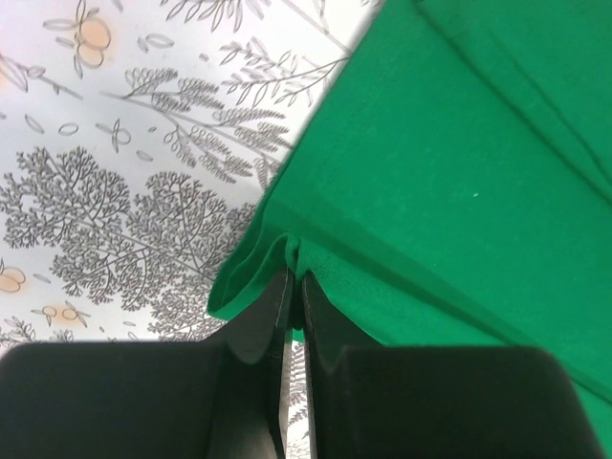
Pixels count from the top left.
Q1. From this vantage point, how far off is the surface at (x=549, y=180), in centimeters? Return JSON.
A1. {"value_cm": 18.4}

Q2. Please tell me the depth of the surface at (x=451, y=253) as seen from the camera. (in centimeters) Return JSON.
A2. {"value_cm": 19.6}

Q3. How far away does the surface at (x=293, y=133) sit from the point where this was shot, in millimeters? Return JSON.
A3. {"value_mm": 157}

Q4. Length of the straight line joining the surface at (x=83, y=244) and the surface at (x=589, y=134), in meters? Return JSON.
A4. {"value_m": 0.238}

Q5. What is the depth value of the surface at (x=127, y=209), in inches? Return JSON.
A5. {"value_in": 6.4}

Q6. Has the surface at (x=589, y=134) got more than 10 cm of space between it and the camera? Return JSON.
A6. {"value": true}

